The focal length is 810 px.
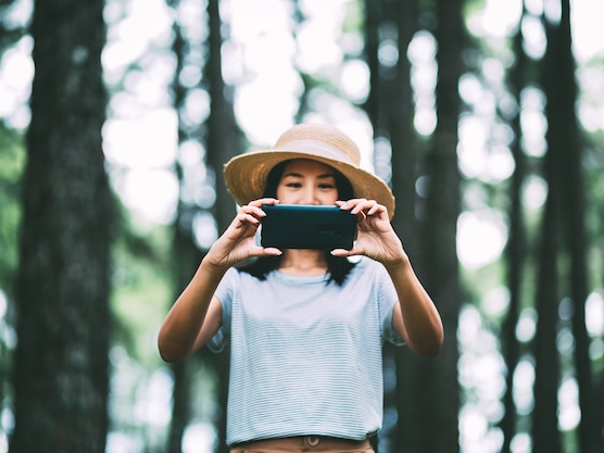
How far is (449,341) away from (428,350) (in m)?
5.66

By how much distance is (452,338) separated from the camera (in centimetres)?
861

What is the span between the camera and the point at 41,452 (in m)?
4.82

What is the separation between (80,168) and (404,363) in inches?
207

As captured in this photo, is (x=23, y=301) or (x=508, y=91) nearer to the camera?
(x=23, y=301)

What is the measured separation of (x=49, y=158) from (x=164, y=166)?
9778 mm

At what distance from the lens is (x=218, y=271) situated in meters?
2.87

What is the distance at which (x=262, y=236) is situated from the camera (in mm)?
2942

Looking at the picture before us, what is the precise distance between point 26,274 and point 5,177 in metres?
8.28

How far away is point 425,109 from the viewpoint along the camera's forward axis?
1396 cm

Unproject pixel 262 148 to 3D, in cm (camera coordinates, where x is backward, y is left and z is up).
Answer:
(-1430, 70, 138)

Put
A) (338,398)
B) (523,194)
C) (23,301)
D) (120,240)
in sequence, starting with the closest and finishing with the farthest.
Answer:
(338,398) < (23,301) < (523,194) < (120,240)

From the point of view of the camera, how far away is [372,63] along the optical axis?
1224 centimetres

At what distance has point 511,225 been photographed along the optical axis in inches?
428

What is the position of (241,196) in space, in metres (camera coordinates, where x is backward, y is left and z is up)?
(-3.70, 0.28, 0.14)

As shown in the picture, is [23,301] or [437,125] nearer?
[23,301]

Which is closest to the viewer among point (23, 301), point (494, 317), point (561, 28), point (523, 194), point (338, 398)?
point (338, 398)

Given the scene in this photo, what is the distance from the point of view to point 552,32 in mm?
9562

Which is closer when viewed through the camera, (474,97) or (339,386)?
(339,386)

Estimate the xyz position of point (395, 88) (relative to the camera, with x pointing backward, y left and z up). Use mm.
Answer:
(-9419, -1092, 1603)

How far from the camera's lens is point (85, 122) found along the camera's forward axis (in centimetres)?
534

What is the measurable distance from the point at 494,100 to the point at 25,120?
25.3ft

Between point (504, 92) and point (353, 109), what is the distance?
2594 mm
